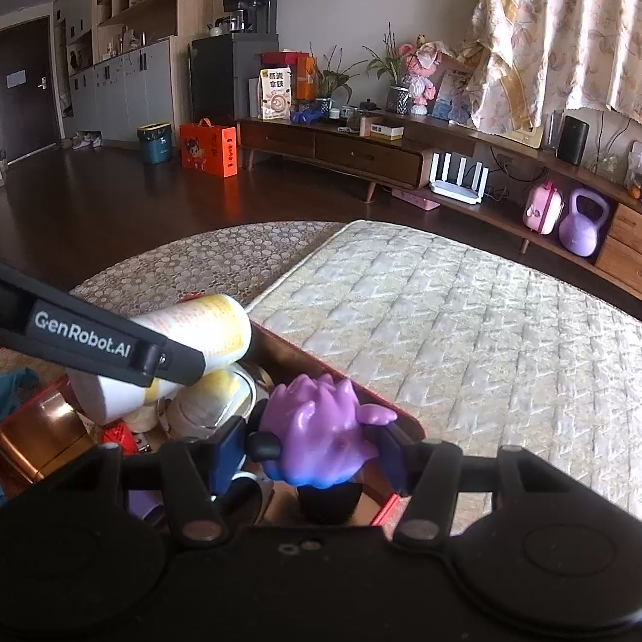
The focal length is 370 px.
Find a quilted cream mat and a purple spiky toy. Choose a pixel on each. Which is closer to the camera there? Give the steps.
Quilted cream mat: pixel (494, 347), depth ≈ 30.9 cm
Purple spiky toy: pixel (320, 431), depth ≈ 12.4 cm
Depths: 12.4 < 30.9
Closer: purple spiky toy
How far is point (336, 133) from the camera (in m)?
1.59
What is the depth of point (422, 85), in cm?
141.2
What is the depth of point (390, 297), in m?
0.36
